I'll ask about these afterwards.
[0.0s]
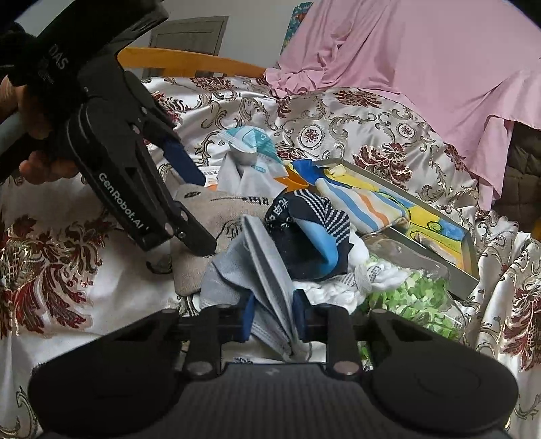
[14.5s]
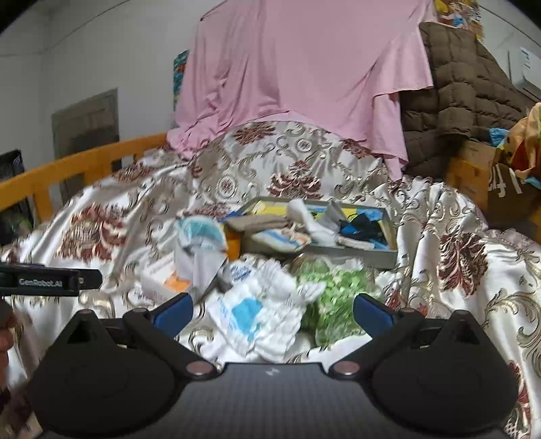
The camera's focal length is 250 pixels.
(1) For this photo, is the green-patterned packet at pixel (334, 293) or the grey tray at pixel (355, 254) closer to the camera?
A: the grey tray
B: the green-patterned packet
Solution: B: the green-patterned packet
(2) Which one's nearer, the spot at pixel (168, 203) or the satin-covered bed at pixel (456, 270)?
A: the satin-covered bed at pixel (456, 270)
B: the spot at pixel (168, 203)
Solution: A: the satin-covered bed at pixel (456, 270)
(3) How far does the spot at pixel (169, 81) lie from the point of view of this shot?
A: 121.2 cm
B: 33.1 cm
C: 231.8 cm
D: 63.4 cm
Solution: A: 121.2 cm
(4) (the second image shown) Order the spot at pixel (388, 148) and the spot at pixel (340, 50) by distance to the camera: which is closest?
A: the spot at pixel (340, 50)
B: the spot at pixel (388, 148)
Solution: B: the spot at pixel (388, 148)
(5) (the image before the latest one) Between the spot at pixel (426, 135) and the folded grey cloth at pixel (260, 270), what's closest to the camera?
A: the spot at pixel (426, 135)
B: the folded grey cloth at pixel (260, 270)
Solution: B: the folded grey cloth at pixel (260, 270)
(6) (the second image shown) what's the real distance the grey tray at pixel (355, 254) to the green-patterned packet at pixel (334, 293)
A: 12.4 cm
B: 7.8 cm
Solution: A: 12.4 cm
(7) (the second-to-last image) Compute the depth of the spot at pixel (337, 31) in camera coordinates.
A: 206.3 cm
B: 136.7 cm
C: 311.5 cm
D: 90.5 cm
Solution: D: 90.5 cm
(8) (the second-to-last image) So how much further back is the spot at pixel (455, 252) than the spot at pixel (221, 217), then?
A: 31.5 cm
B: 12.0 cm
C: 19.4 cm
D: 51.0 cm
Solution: C: 19.4 cm
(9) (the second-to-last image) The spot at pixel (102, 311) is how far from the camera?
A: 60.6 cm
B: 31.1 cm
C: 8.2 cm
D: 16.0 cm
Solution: D: 16.0 cm
